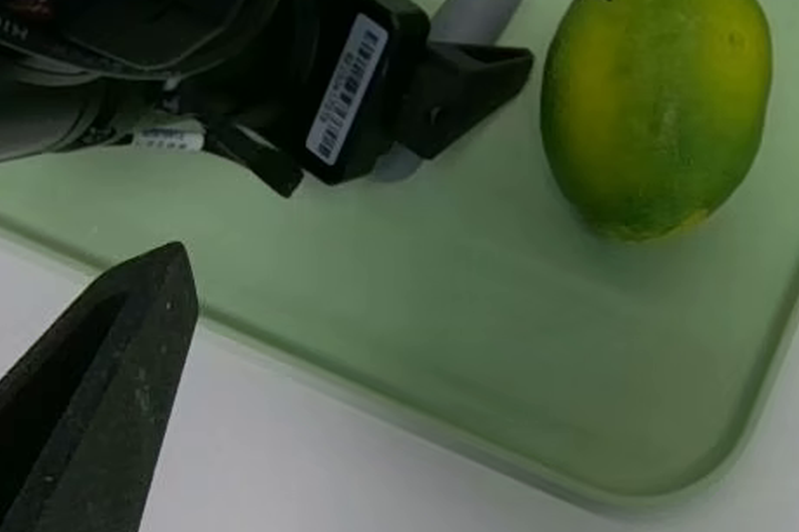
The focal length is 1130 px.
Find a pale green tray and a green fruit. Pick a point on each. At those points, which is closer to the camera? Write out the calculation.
Pale green tray: pixel (572, 353), depth ≈ 33.9 cm
Green fruit: pixel (657, 63), depth ≈ 29.2 cm
Comparison: 29.2 < 33.9
Answer: green fruit
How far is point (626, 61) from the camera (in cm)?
29.4
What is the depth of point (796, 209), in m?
0.341
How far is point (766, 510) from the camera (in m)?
0.320
